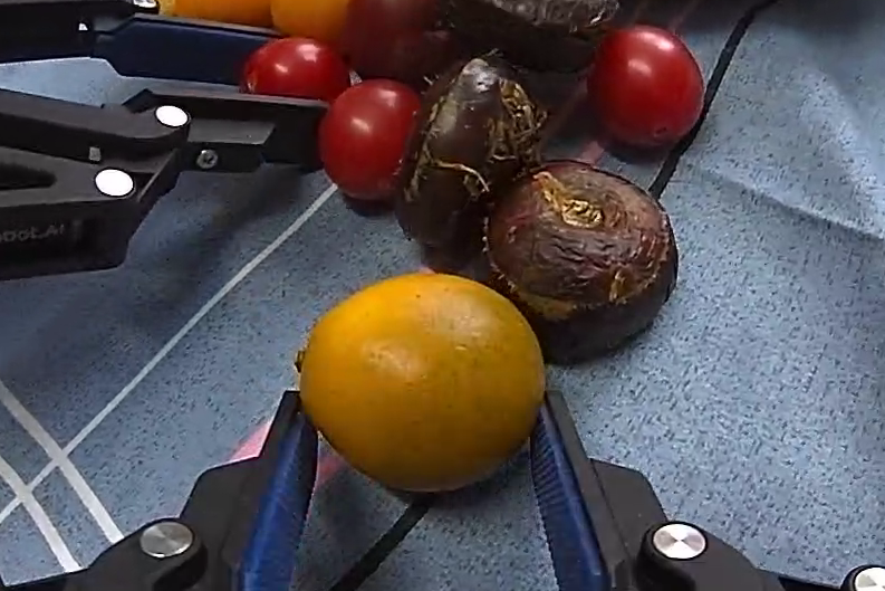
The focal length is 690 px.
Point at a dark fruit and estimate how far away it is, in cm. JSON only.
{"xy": [585, 255], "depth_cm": 12.6}
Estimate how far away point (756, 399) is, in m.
0.121
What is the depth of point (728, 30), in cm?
17.6
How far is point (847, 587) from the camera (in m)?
0.062
